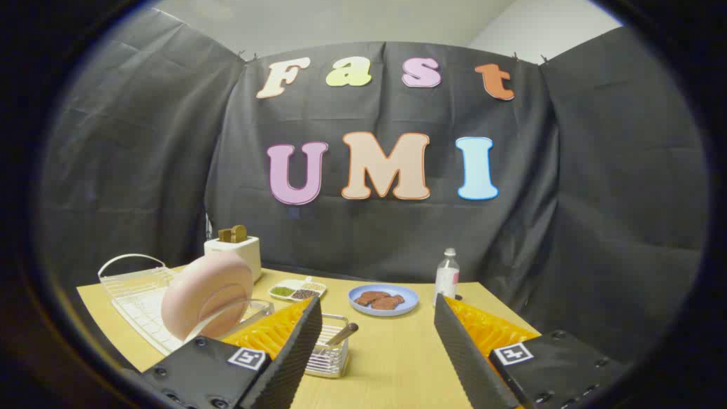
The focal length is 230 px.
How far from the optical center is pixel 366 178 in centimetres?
94.5

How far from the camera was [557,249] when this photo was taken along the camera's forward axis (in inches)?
27.18

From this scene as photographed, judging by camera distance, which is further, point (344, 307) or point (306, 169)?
point (306, 169)

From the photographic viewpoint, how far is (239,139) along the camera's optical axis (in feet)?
3.48

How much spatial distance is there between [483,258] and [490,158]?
480 mm

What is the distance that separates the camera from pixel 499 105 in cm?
85.2

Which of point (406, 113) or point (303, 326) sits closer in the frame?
point (303, 326)

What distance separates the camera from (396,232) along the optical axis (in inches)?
35.65

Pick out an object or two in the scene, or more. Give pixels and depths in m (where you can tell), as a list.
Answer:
- desk (390, 377): 0.267 m
- toaster (231, 258)
- plate (205, 293)
- basket (328, 356): 0.262 m
- bottle (446, 275): 0.533 m
- dish rack (138, 293)

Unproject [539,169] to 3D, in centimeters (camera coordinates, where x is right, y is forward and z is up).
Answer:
(76.3, 77.9, 18.4)

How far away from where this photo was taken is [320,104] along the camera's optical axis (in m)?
1.01

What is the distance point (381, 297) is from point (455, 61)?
128.3cm

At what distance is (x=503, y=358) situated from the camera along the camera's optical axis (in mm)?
54

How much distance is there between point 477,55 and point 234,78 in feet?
4.89

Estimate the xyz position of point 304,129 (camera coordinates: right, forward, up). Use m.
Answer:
(-0.287, 1.013, 0.405)

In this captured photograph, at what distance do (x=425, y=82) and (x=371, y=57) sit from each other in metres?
0.35

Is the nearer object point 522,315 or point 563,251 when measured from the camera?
point 563,251

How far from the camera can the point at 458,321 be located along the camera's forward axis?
0.322 feet
